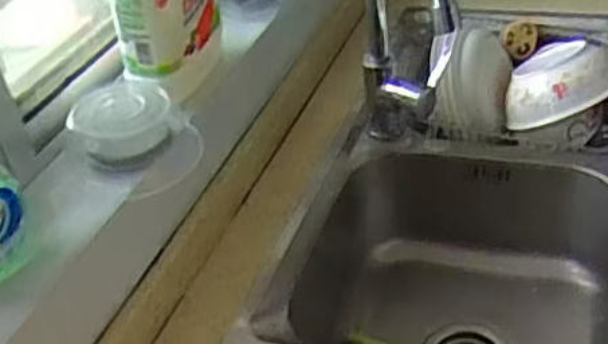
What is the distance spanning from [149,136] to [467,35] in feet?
2.044

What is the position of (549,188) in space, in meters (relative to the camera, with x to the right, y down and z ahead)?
(0.310, 0.021, 0.967)

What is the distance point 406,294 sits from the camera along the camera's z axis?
109.1cm

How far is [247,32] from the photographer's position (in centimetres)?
107.4

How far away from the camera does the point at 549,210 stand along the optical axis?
0.986 metres

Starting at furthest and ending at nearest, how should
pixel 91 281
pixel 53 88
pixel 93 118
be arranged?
1. pixel 91 281
2. pixel 53 88
3. pixel 93 118

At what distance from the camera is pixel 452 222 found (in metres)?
1.048

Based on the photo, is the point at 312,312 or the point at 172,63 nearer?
the point at 172,63

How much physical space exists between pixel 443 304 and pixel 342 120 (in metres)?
0.293

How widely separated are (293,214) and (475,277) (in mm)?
284

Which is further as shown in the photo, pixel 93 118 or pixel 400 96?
pixel 400 96

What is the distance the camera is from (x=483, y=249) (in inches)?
41.52

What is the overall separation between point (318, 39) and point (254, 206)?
0.283m

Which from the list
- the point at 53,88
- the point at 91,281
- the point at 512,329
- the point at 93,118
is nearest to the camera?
the point at 93,118

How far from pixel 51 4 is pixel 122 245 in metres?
0.392

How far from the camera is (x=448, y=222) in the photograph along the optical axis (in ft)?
3.443

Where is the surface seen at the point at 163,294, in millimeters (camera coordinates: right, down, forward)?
(-140, 123, 793)

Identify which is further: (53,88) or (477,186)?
(477,186)

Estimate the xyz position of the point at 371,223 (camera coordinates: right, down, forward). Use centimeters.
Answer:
(9.3, 7.1, 106.8)

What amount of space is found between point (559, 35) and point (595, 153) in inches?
11.28

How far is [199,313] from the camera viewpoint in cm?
81.0

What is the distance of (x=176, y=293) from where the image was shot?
813 mm

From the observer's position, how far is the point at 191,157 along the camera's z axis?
0.811m
